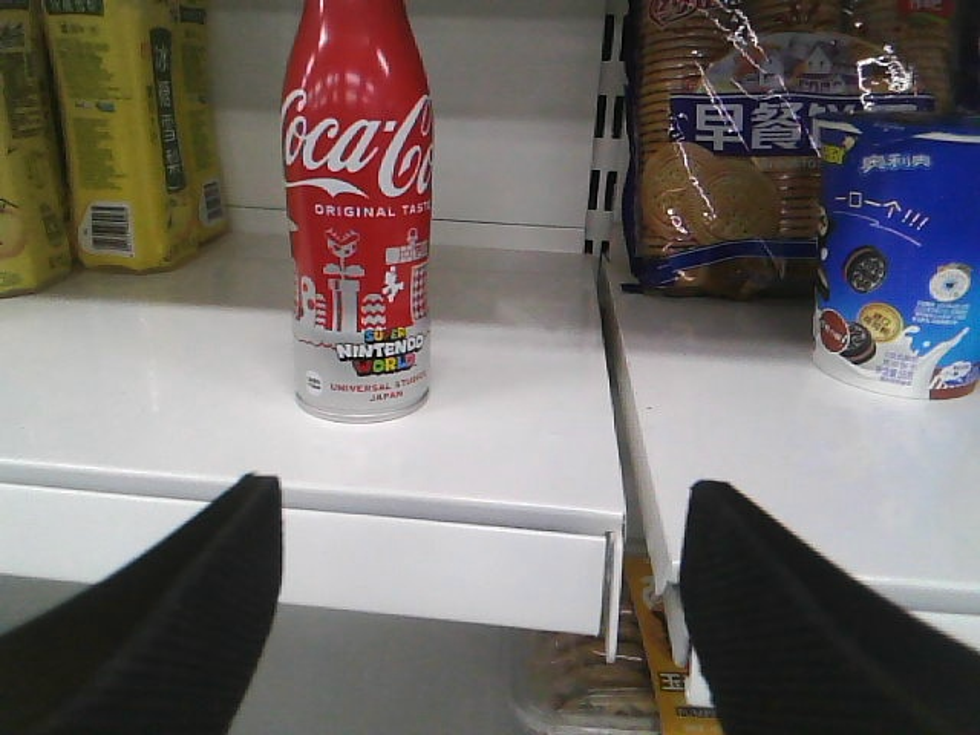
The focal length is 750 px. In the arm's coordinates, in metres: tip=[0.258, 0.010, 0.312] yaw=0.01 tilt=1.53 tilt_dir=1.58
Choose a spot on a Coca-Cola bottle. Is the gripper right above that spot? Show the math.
Coca-Cola bottle: at (356, 91)
Spot straight below the gripper: below the image
Error right in the image ≈ -0.041 m
Error up in the image ≈ 0.153 m
Image right, in the arm's axes = (cos(yaw), sin(yaw)) = (cos(0.01), sin(0.01)) = (1.000, 0.010)
Image up, in the arm's axes = (-sin(yaw), cos(yaw)) = (-0.010, 1.000)
Move = error right · image right + error up · image up = -0.041 · (1.000, 0.010) + 0.153 · (-0.010, 1.000) = (-0.043, 0.153) m
Target = tip + move = (0.258, 0.010) + (-0.043, 0.153) = (0.215, 0.163) m
Length of the move = √((-0.043)² + 0.153²) = 0.159 m
Lined up (within 0.02 m)? 0.159 ≥ 0.02, so no
